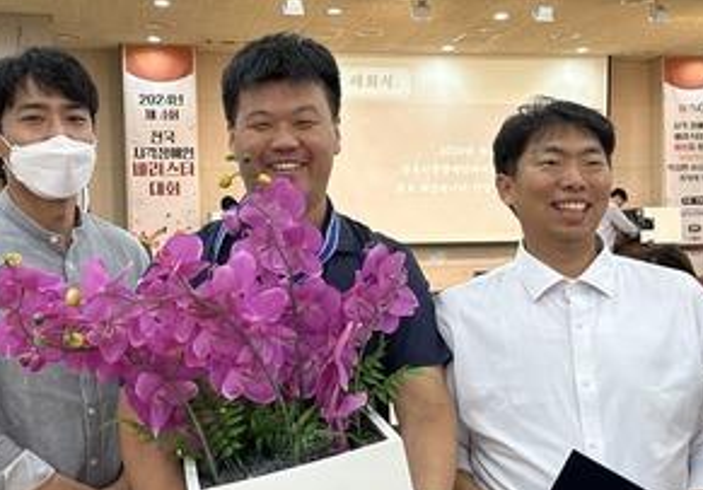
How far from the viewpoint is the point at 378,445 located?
50.2 inches

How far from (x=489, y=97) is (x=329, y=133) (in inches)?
534

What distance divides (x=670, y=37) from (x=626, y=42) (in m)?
0.59

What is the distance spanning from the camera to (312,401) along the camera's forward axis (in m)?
1.33

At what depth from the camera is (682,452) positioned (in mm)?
1814

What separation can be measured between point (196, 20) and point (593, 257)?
35.2 ft

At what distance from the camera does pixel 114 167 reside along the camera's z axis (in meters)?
14.4

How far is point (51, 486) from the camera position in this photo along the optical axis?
5.73 ft

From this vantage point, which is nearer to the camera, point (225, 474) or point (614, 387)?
point (225, 474)

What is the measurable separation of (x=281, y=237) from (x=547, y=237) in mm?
788

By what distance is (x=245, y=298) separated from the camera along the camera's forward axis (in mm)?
1182

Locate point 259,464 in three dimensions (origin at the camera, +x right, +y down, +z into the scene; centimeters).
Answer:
(-12, 29, 133)

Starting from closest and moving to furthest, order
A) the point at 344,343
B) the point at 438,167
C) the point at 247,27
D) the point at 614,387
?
the point at 344,343 → the point at 614,387 → the point at 247,27 → the point at 438,167

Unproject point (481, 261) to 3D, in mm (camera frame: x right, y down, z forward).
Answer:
(1945, 254, 15108)

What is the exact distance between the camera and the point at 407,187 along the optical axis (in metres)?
14.7

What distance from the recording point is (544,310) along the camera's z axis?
188 cm

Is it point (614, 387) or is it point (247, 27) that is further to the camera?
point (247, 27)

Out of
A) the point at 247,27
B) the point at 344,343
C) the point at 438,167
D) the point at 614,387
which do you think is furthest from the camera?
the point at 438,167

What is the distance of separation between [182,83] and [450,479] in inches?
513

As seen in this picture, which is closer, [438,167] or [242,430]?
[242,430]

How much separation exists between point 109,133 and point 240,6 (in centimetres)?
422

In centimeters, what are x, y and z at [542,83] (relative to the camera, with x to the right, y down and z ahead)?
(286, -242, 1521)

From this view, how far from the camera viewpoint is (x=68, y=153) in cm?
192
